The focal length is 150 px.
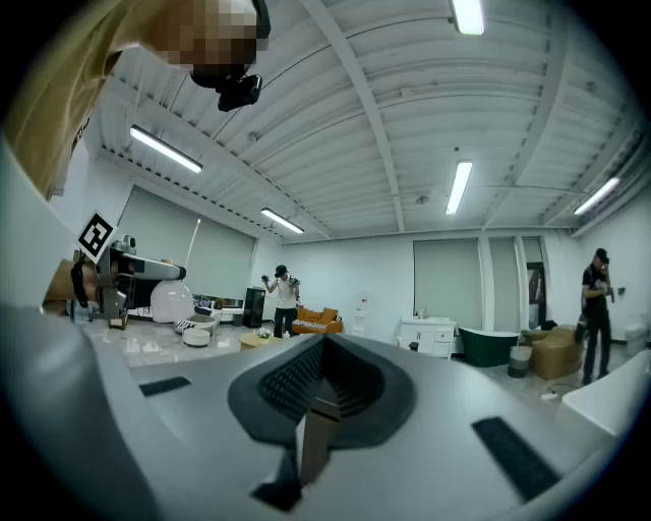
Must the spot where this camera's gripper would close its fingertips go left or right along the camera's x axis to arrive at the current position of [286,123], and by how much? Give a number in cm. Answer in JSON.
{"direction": "left", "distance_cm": 40.0}

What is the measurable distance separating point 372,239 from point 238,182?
313.7 centimetres

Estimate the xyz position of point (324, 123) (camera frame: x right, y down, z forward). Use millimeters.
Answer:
(4, -1389, 1277)

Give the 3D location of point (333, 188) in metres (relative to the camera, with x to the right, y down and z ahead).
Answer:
(0.137, -1.134, 2.357)

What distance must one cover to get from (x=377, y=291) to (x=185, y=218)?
4.84 metres

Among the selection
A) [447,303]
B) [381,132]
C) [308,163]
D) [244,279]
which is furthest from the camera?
[244,279]

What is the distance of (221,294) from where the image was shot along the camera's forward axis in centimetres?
352.5

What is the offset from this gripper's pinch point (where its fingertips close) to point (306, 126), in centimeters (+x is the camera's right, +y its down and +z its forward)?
(-18.3, -145.5, 122.1)

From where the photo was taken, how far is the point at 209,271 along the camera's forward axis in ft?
10.86

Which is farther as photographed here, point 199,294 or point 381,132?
point 199,294

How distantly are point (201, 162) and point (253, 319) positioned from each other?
11.765ft

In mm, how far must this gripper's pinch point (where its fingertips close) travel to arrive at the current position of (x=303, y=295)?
4266

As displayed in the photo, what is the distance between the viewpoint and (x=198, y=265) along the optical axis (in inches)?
122.64

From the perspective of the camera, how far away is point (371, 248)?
3.61m

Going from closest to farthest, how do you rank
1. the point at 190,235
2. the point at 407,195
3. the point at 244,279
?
the point at 407,195 → the point at 190,235 → the point at 244,279

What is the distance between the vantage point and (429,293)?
278.5cm

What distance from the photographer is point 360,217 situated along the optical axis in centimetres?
317.4

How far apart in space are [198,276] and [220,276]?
54.9cm

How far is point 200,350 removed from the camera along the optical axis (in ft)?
5.56

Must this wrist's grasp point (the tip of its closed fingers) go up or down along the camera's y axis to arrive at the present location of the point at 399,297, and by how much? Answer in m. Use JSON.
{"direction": "down", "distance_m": 0.778}

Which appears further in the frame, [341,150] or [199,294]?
[199,294]

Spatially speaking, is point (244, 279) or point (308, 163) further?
point (244, 279)

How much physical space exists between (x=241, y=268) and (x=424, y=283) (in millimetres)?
4616

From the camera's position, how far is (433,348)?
2.09m

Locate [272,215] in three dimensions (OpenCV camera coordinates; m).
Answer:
(-0.978, -0.810, 2.719)

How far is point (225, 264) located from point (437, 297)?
16.712 ft

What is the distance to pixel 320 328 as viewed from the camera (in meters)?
3.06
